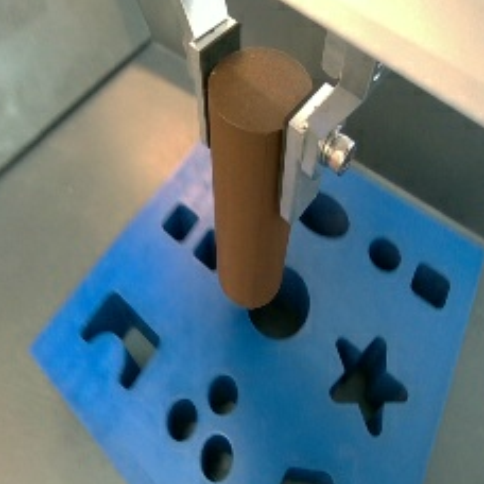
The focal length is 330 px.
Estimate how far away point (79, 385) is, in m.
0.207
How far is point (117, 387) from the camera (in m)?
0.205
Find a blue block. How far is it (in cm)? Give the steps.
Location: (376, 294)
Endpoints: (79, 288), (446, 389)
Apparent size = √((446 − 79)² + (389 − 288)²) = 381 px
Physical size ≈ 24.5 cm
Depth = focal length × physical size / apparent size = 330 × 24.5 / 381 = 21.2 cm
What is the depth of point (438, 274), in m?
0.232
